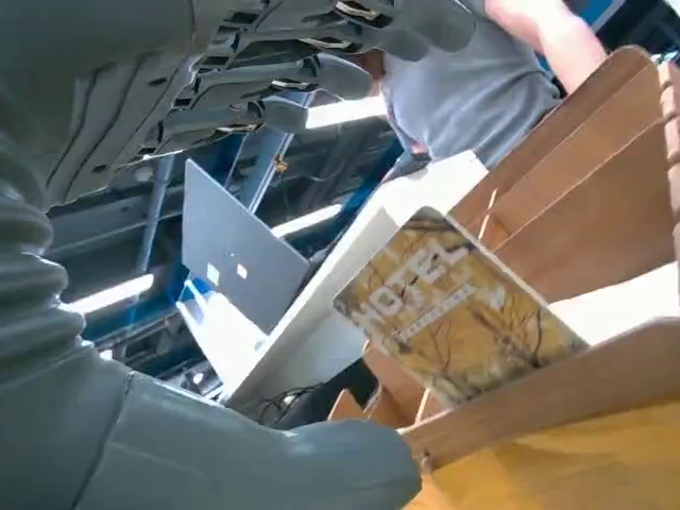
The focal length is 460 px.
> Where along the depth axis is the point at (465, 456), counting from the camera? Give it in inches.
Looks like 4.8in.
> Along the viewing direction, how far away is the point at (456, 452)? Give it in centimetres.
12.3cm or so.
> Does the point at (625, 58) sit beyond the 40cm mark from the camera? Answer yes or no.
no
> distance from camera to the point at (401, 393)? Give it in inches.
Maybe 9.1in.
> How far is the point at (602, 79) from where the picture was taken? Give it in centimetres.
Looks like 17.2cm.
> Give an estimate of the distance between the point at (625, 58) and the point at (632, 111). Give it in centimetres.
Best guess: 2.1cm.
